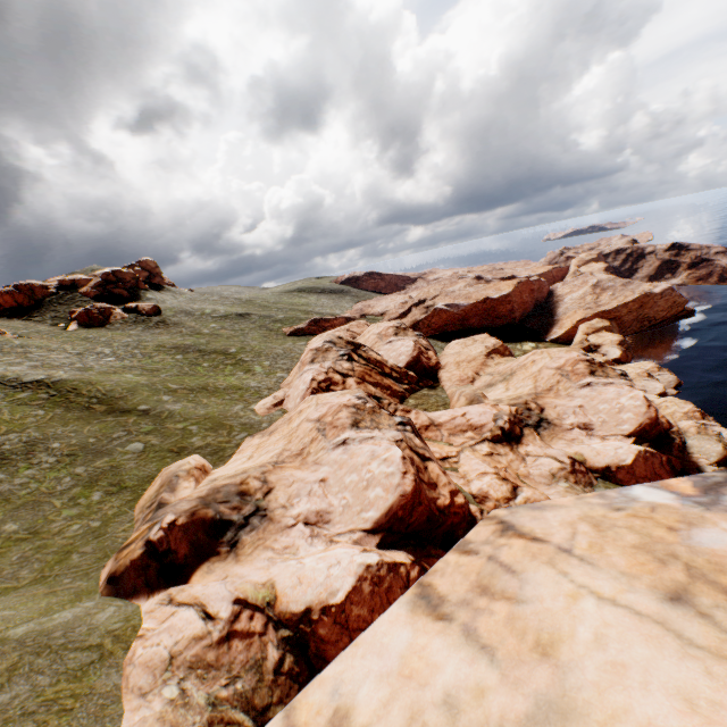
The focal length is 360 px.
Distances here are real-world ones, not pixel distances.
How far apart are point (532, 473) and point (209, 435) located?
26952 mm

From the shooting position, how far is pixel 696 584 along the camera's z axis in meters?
2.62

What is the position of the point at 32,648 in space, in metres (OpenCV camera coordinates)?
(-11.47, 9.86, 12.59)

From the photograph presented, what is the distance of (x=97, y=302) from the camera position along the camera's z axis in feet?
213

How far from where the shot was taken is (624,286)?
7106 cm

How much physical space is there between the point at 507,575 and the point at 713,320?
86.1 m

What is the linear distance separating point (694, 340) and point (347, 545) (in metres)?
69.3

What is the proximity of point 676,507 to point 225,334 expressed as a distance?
212 ft

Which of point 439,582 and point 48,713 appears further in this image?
point 48,713

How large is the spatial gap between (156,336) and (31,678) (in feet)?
172

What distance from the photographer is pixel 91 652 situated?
42.8 feet

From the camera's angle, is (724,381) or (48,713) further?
(724,381)

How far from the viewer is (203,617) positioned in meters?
13.9

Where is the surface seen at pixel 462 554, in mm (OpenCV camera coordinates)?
(997, 1919, 3645)

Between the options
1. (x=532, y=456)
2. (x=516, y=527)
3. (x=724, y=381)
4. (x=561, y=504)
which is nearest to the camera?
(x=516, y=527)

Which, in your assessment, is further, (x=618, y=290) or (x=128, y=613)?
(x=618, y=290)

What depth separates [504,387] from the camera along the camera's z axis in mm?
41906

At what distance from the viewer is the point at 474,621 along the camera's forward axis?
9.11 feet

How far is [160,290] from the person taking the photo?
77000 millimetres

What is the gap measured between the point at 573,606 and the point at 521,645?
48 cm

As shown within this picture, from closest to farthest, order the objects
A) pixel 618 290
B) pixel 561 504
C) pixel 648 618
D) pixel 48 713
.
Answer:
1. pixel 648 618
2. pixel 561 504
3. pixel 48 713
4. pixel 618 290

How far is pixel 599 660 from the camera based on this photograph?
215cm

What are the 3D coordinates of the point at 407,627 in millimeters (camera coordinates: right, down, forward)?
(359, 2167, 2982)
